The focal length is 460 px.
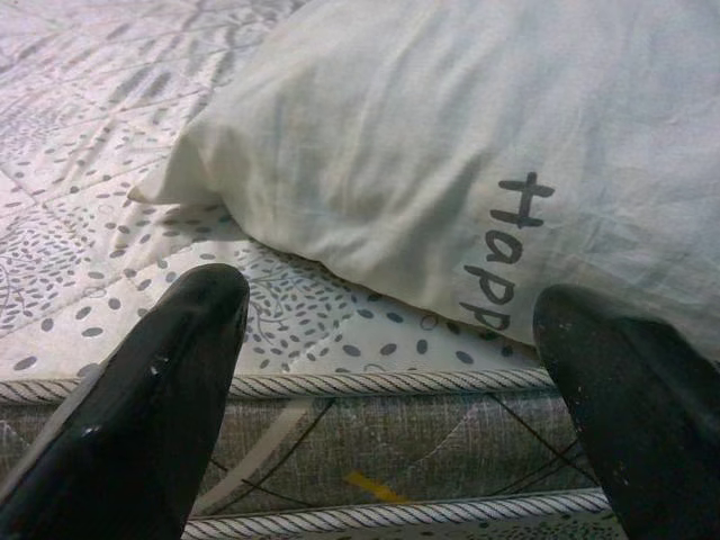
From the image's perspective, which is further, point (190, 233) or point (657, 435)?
point (190, 233)

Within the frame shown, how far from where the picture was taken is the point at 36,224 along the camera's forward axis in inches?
10.64

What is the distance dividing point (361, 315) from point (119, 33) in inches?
22.03

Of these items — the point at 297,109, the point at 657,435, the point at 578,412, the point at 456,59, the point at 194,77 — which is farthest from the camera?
the point at 194,77

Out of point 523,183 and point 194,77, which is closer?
point 523,183

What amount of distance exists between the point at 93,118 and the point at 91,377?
1.302 feet

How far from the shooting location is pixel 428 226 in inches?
7.17

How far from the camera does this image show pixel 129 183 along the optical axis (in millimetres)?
307

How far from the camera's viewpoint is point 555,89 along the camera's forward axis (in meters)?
0.153

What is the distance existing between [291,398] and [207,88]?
0.363 meters

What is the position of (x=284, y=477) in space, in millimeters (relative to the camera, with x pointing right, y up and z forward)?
(-35, -90, 200)

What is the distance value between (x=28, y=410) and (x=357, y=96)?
0.184 m

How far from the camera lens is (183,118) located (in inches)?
15.23

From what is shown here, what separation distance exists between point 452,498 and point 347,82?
0.193 m

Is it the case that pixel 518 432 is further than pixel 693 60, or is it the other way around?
pixel 518 432

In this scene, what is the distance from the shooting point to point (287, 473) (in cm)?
19.9

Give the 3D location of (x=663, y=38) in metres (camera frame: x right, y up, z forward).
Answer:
(0.095, 0.073, 0.146)

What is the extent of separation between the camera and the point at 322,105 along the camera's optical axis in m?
0.193

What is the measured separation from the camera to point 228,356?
90 mm

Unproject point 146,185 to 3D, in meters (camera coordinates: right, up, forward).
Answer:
(-0.121, 0.048, 0.257)

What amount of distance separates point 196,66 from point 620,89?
462 mm

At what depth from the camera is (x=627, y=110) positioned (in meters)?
0.143

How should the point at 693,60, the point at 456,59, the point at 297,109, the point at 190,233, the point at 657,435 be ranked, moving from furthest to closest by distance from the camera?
1. the point at 190,233
2. the point at 297,109
3. the point at 456,59
4. the point at 693,60
5. the point at 657,435
